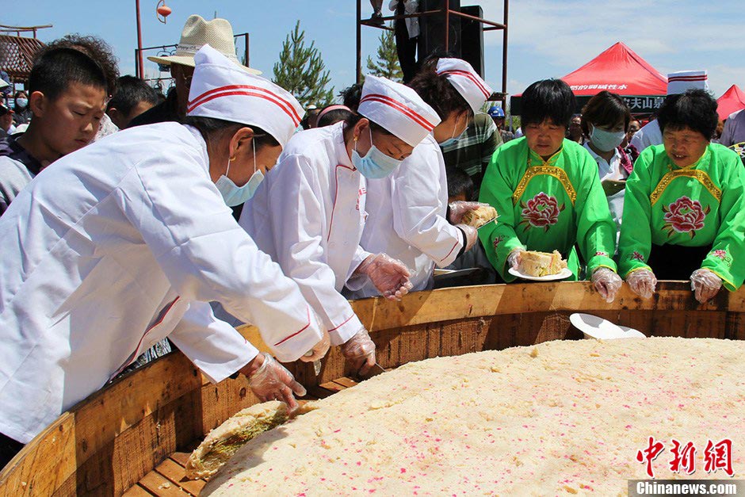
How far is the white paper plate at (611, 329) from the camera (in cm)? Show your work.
Edge pixels: (569, 316), (645, 337)
True size ≈ 36.8 cm
Size in the image = √((645 - 569)² + (337 - 316)²) = 79 px
Focal length ≈ 640 px
Depth = focal length · true size / size in the image = 640 · 36.8 / 79 = 298.1 cm
